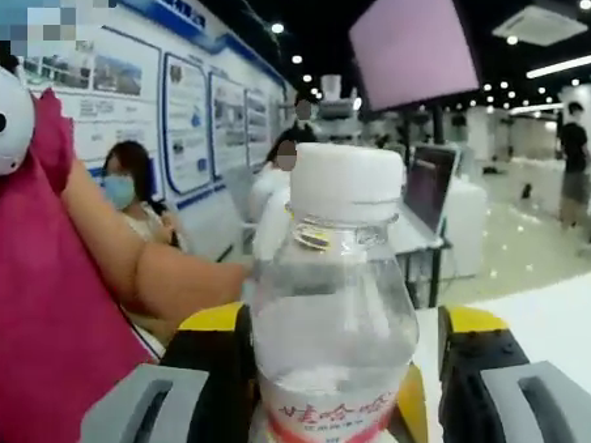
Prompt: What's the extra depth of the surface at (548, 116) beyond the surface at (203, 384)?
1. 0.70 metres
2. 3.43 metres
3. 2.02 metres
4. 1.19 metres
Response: 2. 3.43 metres

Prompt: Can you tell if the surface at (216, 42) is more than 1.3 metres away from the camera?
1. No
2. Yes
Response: 2. Yes

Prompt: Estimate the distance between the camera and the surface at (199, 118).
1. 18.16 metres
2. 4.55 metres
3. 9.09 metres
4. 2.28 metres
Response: 4. 2.28 metres

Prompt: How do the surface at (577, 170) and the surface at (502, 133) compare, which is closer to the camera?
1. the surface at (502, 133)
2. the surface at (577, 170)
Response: 2. the surface at (577, 170)

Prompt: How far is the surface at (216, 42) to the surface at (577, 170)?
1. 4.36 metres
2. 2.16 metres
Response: 1. 4.36 metres

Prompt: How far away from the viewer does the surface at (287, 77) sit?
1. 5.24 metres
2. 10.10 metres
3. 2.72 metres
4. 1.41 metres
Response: 1. 5.24 metres

